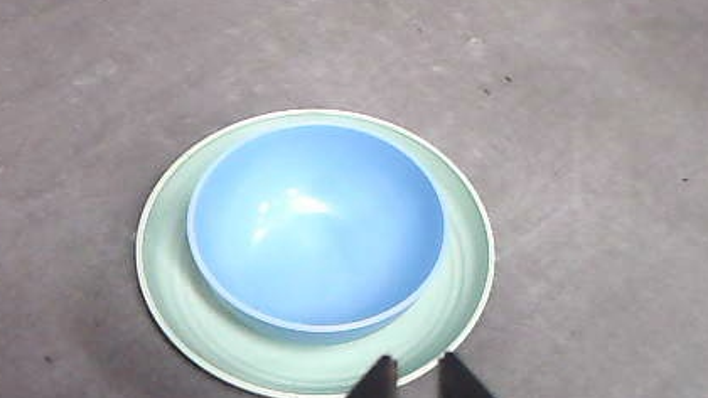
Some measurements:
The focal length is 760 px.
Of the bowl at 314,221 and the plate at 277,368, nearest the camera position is the plate.
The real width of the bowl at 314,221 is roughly 143 mm.
